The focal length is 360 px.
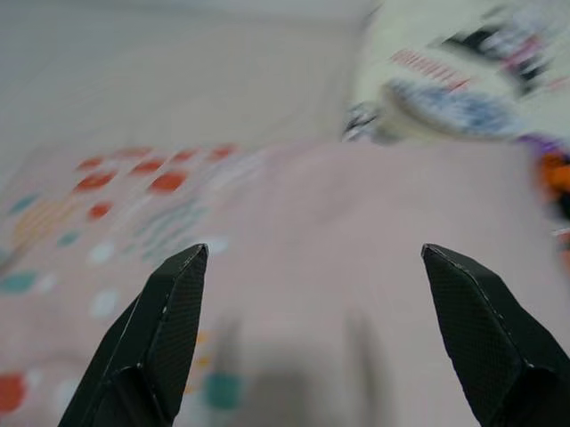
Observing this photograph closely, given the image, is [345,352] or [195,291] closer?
[195,291]

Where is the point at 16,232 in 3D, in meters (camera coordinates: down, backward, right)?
(0.022, -0.315, -0.236)

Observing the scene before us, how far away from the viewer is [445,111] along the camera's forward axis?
0.575 m

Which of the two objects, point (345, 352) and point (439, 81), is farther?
point (439, 81)

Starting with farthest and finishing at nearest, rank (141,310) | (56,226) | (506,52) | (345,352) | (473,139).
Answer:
(506,52)
(473,139)
(56,226)
(345,352)
(141,310)

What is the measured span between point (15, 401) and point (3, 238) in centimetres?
14.5

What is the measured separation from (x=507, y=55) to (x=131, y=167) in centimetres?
71.1

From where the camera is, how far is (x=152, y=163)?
0.366m

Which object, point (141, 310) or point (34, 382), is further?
point (34, 382)

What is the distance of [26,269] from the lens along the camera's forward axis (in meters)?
0.285

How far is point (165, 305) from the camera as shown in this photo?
0.258 feet

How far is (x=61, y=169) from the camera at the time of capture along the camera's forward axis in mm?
385

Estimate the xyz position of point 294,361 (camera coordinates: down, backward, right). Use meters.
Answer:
(0.097, -0.227, 0.005)

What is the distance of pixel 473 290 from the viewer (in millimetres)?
84

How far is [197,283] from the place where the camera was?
10.1cm

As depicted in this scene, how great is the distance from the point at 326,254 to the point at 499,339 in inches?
7.71

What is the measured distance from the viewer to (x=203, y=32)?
82.3cm

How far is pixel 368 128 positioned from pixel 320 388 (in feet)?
1.426

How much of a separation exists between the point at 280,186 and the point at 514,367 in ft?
0.856

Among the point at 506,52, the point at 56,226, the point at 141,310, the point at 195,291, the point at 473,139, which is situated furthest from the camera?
the point at 506,52

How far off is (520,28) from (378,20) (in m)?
0.280

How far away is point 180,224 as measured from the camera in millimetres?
296

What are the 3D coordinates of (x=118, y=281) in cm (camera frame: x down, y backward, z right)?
(5.5, -26.8, -12.4)
